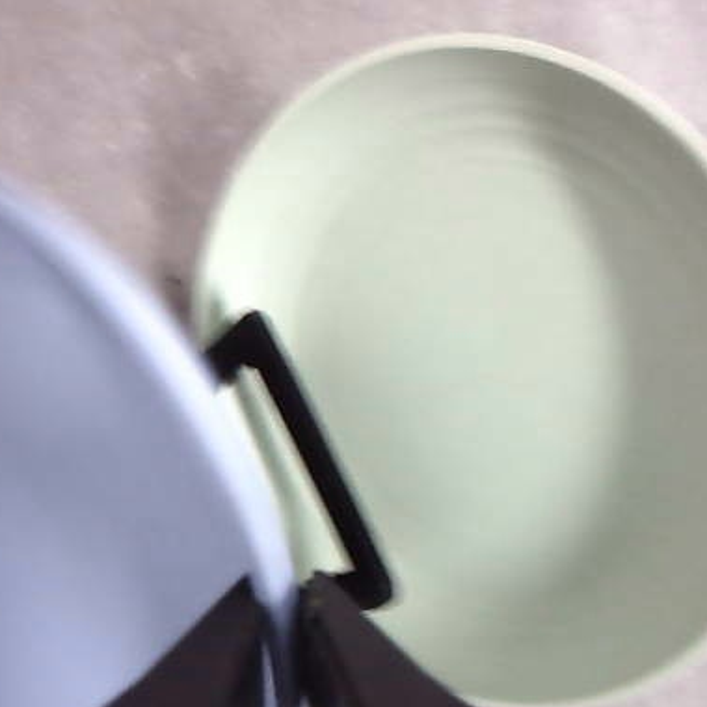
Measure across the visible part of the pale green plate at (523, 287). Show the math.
True span: about 18.2 cm
Edges: (351, 65), (706, 640)
Apparent span = sqrt((706 - 351)^2 + (640 - 65)^2) = 676 px
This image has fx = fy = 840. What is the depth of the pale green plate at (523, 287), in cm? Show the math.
Depth = focal length * true span / apparent span = 840 * 18.2 / 676 = 22.6 cm
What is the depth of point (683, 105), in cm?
54.6
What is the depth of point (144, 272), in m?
0.358
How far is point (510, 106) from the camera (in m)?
0.229
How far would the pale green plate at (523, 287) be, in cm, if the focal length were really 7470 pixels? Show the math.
Depth = focal length * true span / apparent span = 7470 * 18.2 / 676 = 201.1 cm
